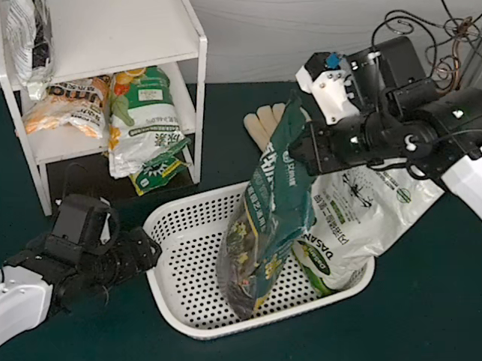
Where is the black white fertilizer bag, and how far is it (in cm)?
(29, 45), 68.8 cm
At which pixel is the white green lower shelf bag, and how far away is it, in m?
(145, 124), 0.889 m
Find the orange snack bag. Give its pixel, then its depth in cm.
(84, 105), 86.1 cm
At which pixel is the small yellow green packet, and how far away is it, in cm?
(150, 177), 102.5 cm
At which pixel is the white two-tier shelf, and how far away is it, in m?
(127, 26), 0.888 m
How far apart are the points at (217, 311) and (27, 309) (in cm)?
39.9
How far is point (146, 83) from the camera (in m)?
0.92
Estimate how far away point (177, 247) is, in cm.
97.4
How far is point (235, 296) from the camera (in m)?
0.83
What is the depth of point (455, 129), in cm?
49.6
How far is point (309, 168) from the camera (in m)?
0.66
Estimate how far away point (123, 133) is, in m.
0.89
